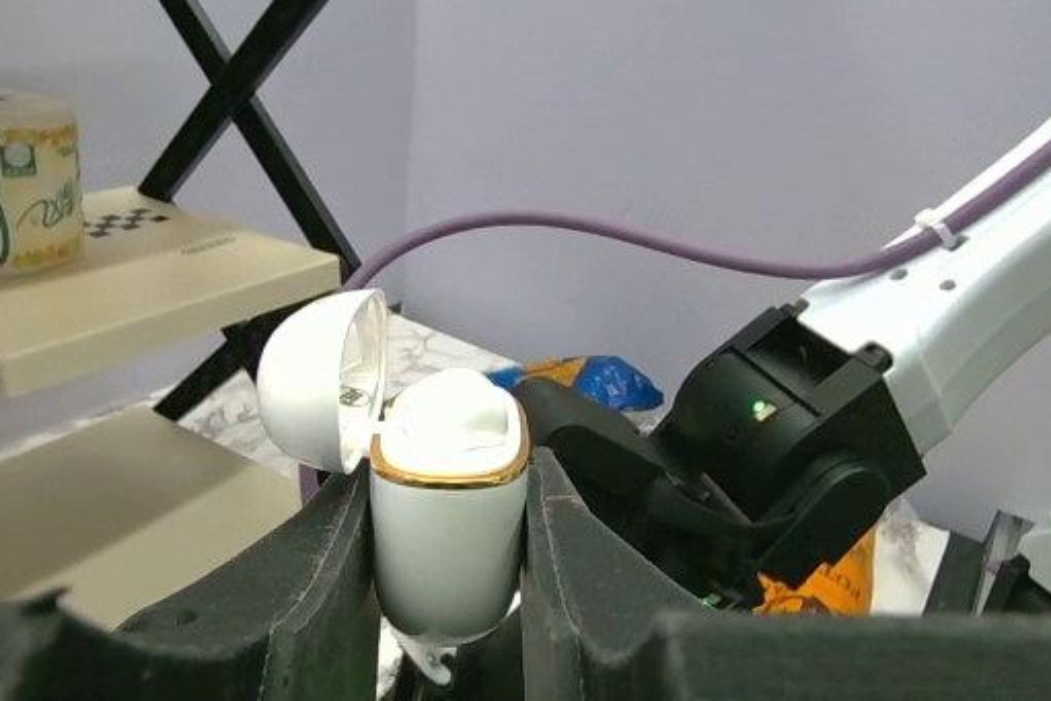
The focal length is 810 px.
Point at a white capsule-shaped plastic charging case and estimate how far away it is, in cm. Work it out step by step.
Pixel: (447, 449)
Endpoints: (316, 301), (511, 601)
Apparent span = √((511 − 316)² + (601 − 301)²) = 358 px
Real span ≈ 5.2 cm
Depth = focal length × real span / apparent span = 810 × 5.2 / 358 = 11.8 cm
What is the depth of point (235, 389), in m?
0.845
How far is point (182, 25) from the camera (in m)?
0.588
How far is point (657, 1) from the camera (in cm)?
79.3
